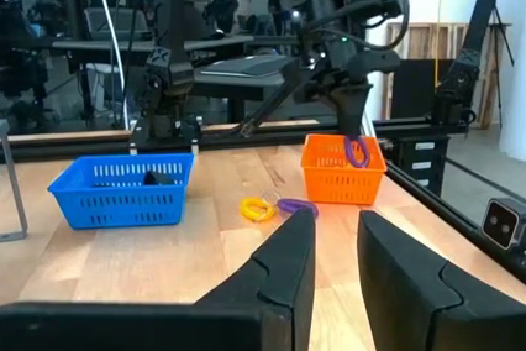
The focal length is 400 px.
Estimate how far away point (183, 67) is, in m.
0.672
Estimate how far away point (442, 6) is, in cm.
267.5
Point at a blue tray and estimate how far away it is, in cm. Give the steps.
Pixel: (103, 195)
Endpoints: (53, 194), (185, 187)
Span in pixels = sqrt((185 - 53)^2 + (194 - 187)^2) = 132 px
Actual span ≈ 14.2 cm
Depth = focal length * actual span / span in pixels = 400 * 14.2 / 132 = 43.0 cm
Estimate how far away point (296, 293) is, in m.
0.064
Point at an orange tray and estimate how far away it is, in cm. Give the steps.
Pixel: (338, 183)
Endpoints: (302, 167), (384, 171)
Span in pixels = sqrt((384 - 302)^2 + (171 - 167)^2) = 82 px
Actual span ≈ 10.6 cm
Depth = focal length * actual span / span in pixels = 400 * 10.6 / 82 = 51.7 cm
